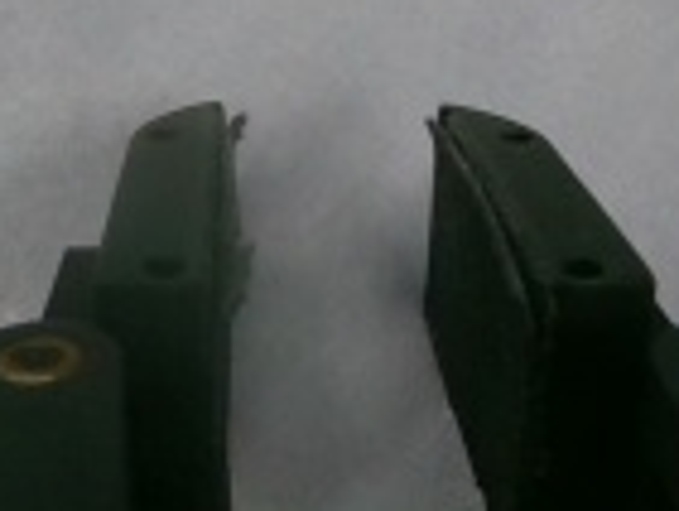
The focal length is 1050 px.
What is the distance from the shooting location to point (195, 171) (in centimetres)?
8.9

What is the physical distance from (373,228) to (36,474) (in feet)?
0.21

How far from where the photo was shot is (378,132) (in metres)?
0.13

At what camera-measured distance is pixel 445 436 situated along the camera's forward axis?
107 millimetres

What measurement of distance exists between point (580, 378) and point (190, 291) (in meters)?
0.03

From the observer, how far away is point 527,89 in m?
0.14

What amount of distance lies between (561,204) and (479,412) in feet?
0.06

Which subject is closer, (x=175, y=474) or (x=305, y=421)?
(x=175, y=474)

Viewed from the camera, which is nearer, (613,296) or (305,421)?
(613,296)

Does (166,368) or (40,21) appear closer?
(166,368)

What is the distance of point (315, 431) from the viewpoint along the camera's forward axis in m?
0.10

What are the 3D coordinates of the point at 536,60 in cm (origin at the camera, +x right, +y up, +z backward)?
(2.7, 2.7, -14.7)

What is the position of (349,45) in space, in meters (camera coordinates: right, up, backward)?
(0.001, 0.026, -0.130)

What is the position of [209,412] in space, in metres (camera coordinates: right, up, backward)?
(-0.009, -0.011, -0.076)

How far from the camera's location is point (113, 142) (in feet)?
0.35

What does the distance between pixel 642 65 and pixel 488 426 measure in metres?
0.09

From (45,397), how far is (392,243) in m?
0.06

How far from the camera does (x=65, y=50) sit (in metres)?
0.11

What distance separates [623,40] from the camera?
15.8 cm

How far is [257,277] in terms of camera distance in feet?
0.35

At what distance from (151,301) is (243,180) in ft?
0.13
